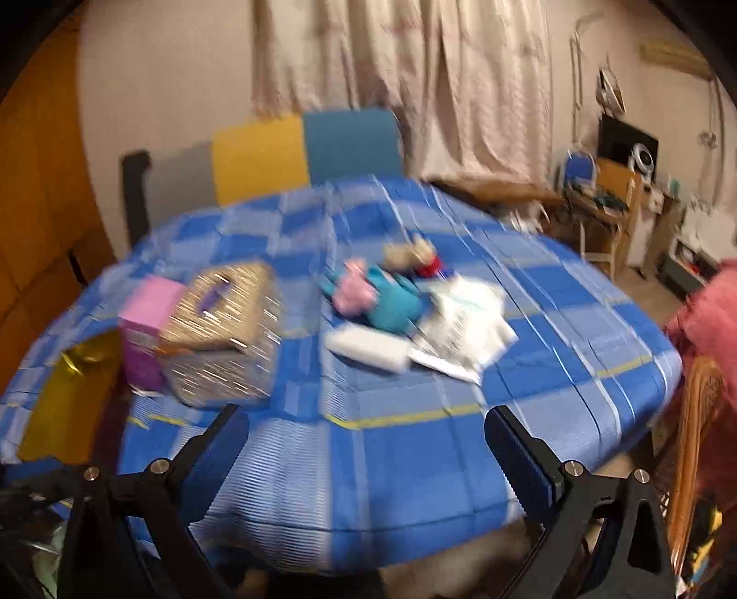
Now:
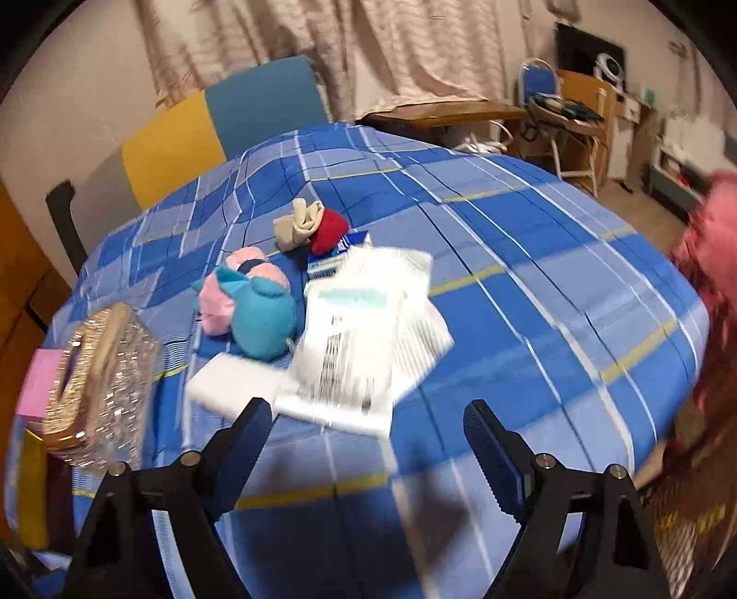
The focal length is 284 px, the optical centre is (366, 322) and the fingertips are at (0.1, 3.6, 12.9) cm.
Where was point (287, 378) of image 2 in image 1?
[413, 343]
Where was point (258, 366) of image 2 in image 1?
[387, 334]
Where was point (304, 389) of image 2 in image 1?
[433, 349]
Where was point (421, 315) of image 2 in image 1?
[499, 321]
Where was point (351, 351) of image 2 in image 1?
[467, 331]
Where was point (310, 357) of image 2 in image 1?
[442, 331]
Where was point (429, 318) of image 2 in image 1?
[504, 323]
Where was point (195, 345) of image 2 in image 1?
[327, 316]
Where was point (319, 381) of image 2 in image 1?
[446, 346]
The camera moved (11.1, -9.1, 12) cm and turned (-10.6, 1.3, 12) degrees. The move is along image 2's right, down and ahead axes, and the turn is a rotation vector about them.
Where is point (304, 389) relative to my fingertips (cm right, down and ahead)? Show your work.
Same point in image 1: (433, 349)
Lens distortion: small
With the camera's turn undone = (433, 349) rotated by (10.6, -1.3, -12) degrees = (425, 283)
Parallax in x = 425 − 304 = 121 px
Pixels from centre = 425 − 366 = 59 px
Depth = (focal length × move right − pixels from centre × move ahead) ÷ parallax = (284 × 11.1 − 59 × 12) ÷ 121 = (3152.4 − 708) ÷ 121 = 2444.4 ÷ 121 = 20.2 cm
Right of the camera ≈ -4.6 cm
Down from the camera ≈ 4.9 cm
Offset = (right, down, depth) − fingertips = (-4.6, 4.9, 20.2) − (0.1, 3.6, 12.9) = (-4.7, 1.3, 7.3) cm
Is that point where the fingertips would close? no
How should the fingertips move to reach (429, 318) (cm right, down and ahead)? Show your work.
Same point in image 1: (504, 323)
Lens distortion: small
With the camera's turn undone = (504, 323) rotated by (10.6, -1.3, -12) degrees = (491, 242)
Parallax in y = 242 − 318 = -76 px
Pixels from centre = 242 − 322 = -80 px
Depth = (focal length × move down − pixels from centre × move ahead) ÷ parallax = (284 × (-9.1) − (-80) × 12) ÷ (-76) = (-2584.4 − (-960)) ÷ (-76) = -1624.4 ÷ (-76) = 21.4 cm
Right of the camera = (x − centre x) × depth ÷ focal length = (429 − 366) × 21.4 ÷ 284 = 4.7 cm
Down from the camera = (y − centre y) × depth ÷ focal length = (318 − 322) × 21.4 ÷ 284 = -0.3 cm
Offset = (right, down, depth) − fingertips = (4.7, -0.3, 21.4) − (0.1, 3.6, 12.9) = (4.6, -3.9, 8.5) cm
Is that point where the fingertips would close? no
